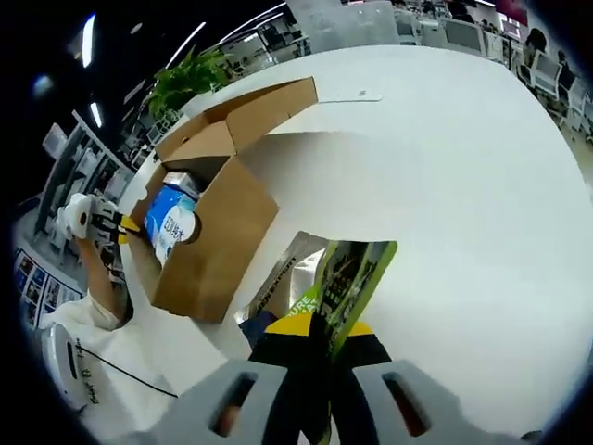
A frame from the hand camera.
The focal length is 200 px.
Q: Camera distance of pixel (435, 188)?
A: 168 mm
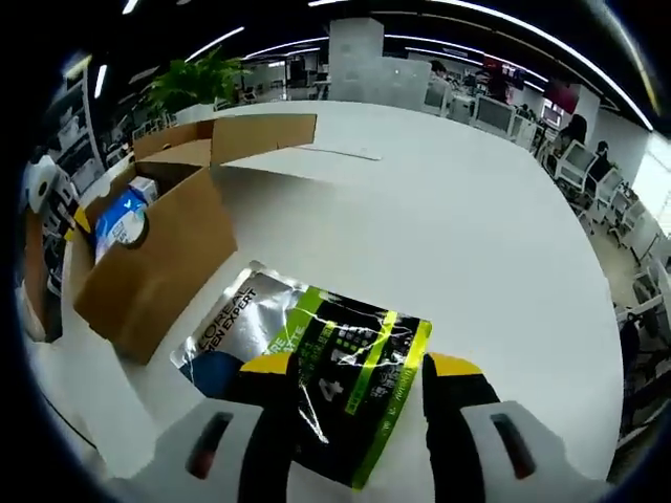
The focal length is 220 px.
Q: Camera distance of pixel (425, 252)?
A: 203 mm
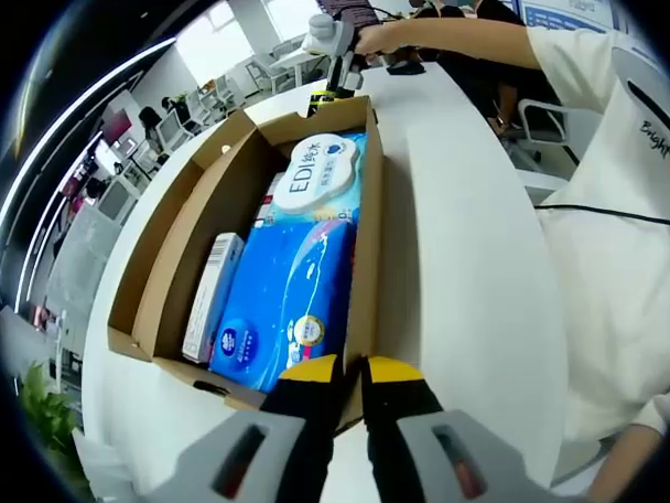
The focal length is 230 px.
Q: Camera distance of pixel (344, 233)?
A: 171 mm
